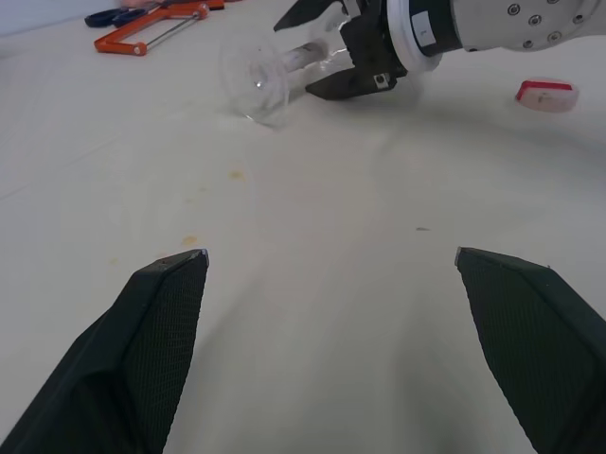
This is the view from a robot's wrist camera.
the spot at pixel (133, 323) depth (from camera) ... 63 millimeters
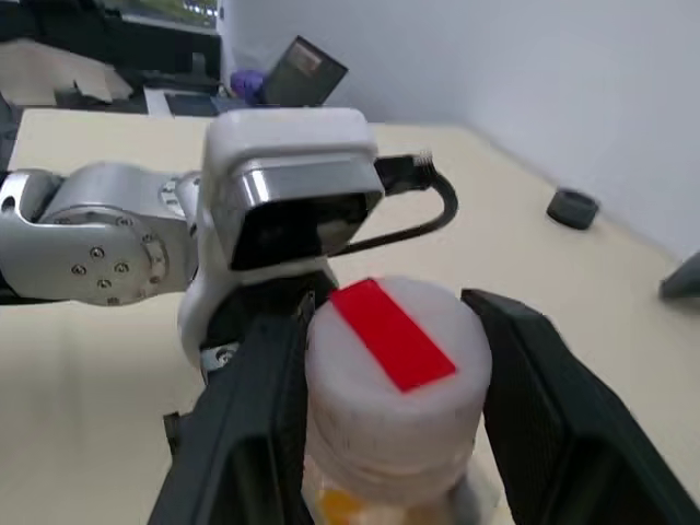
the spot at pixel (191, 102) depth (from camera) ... 973 millimeters
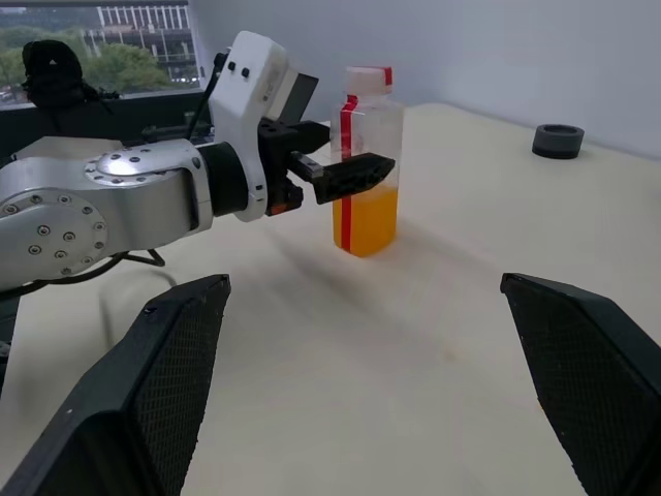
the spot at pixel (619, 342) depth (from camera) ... 66 millimeters
